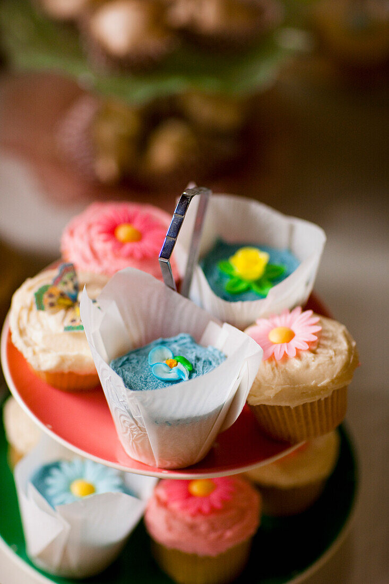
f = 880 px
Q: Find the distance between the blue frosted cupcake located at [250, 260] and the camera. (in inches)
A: 19.5 inches
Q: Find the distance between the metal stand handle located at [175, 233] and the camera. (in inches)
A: 16.5 inches
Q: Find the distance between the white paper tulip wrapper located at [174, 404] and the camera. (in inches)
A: 16.0 inches
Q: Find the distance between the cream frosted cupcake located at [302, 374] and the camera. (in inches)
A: 17.1 inches
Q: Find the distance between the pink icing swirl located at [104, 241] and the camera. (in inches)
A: 19.6 inches
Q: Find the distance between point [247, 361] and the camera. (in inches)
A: 15.9 inches
